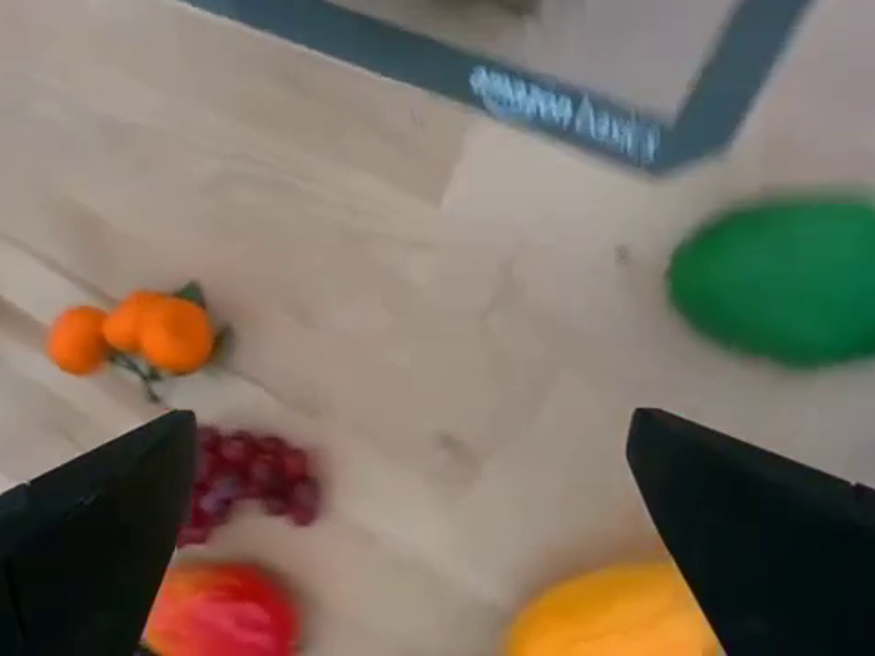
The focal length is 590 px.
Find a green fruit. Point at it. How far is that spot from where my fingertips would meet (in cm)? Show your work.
Where the fingertips would meet: at (411, 432), depth: about 10.9 cm
Green fruit: at (804, 276), depth: about 20.2 cm
Forward = object depth - fingertip depth = 20.2 - 10.9 = 9.3 cm
Right of the fingertips: about 14.6 cm
Down from the fingertips: about -3.8 cm
Straight-line distance = sqrt(forward^2 + right^2 + down^2) = sqrt(9.3^2 + 14.6^2 + (-3.8)^2) = 17.7 cm
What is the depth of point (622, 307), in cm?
27.9
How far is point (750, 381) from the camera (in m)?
0.263
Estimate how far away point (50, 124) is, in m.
0.402
